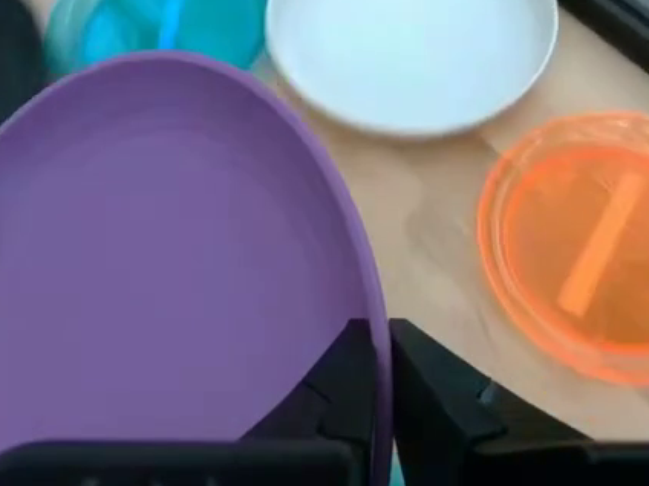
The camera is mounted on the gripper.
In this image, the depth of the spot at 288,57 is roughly 12.5 inches.
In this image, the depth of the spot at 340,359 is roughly 3.3 inches.
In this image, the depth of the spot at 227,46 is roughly 12.9 inches.
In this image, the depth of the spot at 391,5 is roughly 13.2 inches.
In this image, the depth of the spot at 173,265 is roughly 5.6 inches.
